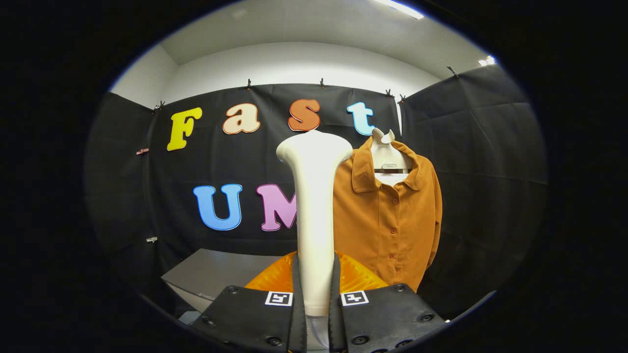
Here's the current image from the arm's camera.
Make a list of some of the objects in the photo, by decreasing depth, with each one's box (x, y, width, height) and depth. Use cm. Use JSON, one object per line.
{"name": "orange letter s", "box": [288, 99, 32, 32], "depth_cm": 89.1}
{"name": "pink letter M", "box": [257, 184, 39, 47], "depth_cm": 86.2}
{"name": "black curtain", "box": [148, 84, 251, 184], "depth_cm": 76.3}
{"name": "blue letter U", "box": [193, 184, 49, 47], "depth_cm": 74.2}
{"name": "brown button-up shirt", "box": [333, 136, 109, 156], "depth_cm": 40.1}

